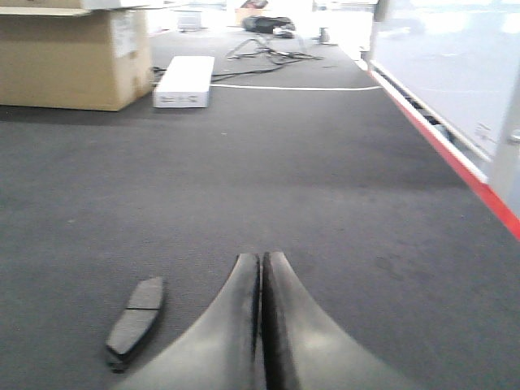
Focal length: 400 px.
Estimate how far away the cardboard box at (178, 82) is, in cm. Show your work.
True size ≈ 14.3 cm
Edges: (160, 82), (210, 82)
Size in the image = 210 - 160 = 50 px
Distance from the camera = focal length · true size / size in the image = 400 · 14.3 / 50 = 114.4 cm
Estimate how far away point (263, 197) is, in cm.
64.0
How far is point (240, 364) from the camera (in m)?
0.069
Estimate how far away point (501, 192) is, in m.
0.672
